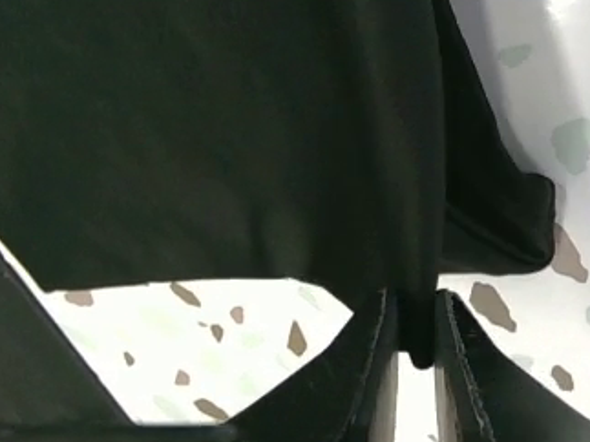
Is the cloth located at column 150, row 8 less than 110 mm out from the lens? Write 1 for yes and 0 for no.
0
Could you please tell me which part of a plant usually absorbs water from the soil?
The roots
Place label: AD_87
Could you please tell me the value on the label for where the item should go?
AD_87
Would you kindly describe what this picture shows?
A dark piece of fabric hangs between the tips of a gripper over a white surface speckled with brown and pale green patches.
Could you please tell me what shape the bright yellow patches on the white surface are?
The patches are brown and pale green, not yellow.
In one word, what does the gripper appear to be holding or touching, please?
Cloth
